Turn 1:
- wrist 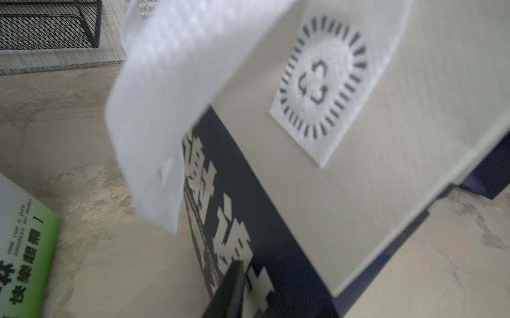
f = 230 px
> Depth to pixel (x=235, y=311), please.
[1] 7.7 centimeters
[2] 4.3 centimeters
[1] 7.7 centimeters
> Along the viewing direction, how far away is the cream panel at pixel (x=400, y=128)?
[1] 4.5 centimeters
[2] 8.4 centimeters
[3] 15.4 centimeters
[1] 4.5 centimeters
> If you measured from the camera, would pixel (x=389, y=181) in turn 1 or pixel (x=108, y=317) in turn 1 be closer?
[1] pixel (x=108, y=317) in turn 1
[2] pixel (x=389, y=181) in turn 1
[2] pixel (x=389, y=181) in turn 1
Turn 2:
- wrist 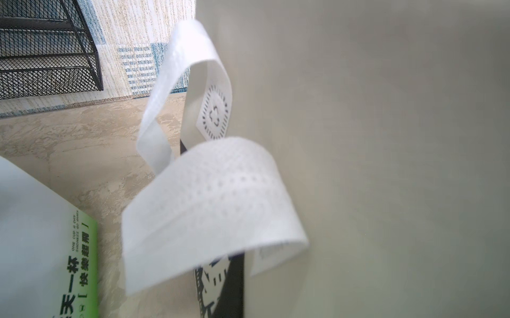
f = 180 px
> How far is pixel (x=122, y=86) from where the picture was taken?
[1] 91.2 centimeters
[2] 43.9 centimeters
[2] 43.9 centimeters
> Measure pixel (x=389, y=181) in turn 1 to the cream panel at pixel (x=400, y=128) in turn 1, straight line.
1.1 centimeters
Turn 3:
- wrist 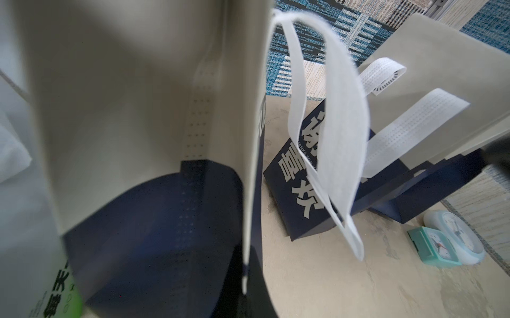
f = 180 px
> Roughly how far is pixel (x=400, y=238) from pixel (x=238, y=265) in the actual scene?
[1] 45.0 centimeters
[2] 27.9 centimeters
[1] 45.0 centimeters
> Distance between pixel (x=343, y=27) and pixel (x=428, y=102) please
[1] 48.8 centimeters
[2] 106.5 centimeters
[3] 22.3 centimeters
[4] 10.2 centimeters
[1] 48.8 centimeters
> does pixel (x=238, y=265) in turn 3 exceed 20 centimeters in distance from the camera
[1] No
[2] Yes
[1] No
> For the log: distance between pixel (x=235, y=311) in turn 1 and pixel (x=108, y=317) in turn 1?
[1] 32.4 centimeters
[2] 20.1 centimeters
[2] 20.1 centimeters
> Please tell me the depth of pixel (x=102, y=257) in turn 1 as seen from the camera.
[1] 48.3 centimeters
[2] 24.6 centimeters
[2] 24.6 centimeters
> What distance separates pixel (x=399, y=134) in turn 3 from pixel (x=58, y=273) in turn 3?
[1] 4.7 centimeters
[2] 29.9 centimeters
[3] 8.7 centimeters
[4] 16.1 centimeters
[2] 29.9 centimeters
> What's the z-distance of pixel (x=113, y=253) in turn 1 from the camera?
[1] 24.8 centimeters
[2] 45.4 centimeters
[1] 24.8 centimeters
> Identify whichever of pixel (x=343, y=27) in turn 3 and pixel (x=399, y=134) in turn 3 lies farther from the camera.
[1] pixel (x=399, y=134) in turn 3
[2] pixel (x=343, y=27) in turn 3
[2] pixel (x=343, y=27) in turn 3
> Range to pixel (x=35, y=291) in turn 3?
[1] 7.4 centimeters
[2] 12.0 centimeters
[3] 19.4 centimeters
[2] 12.0 centimeters
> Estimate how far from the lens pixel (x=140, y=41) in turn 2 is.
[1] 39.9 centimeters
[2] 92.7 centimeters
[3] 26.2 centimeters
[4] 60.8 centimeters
[1] 39.9 centimeters
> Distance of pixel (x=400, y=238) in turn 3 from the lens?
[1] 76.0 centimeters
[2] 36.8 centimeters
[2] 36.8 centimeters
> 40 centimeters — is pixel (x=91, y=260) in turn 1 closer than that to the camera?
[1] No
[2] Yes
[2] Yes
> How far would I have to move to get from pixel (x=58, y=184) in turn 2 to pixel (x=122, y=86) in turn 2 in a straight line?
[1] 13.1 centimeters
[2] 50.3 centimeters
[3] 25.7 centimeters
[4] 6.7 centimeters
[3] 25.7 centimeters
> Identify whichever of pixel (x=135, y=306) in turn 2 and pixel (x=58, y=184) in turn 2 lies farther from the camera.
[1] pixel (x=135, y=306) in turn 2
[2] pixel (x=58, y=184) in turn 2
[2] pixel (x=58, y=184) in turn 2
